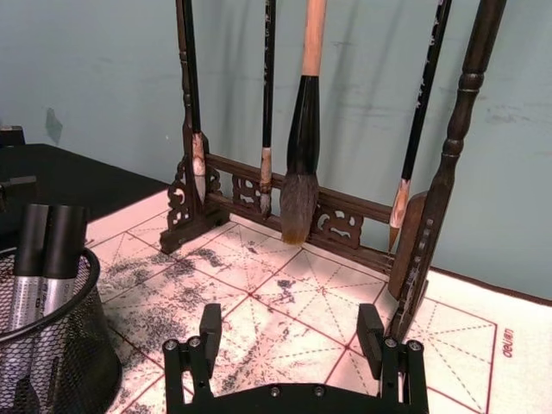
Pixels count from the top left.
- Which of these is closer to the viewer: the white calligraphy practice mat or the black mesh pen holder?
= black mesh pen holder
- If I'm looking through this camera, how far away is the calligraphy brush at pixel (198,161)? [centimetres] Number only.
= 34.1
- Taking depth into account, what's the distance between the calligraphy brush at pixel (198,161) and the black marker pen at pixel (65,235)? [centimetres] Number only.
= 16.6
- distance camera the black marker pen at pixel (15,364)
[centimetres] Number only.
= 16.5
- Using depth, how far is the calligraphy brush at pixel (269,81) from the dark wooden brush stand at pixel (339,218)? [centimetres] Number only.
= 12.6
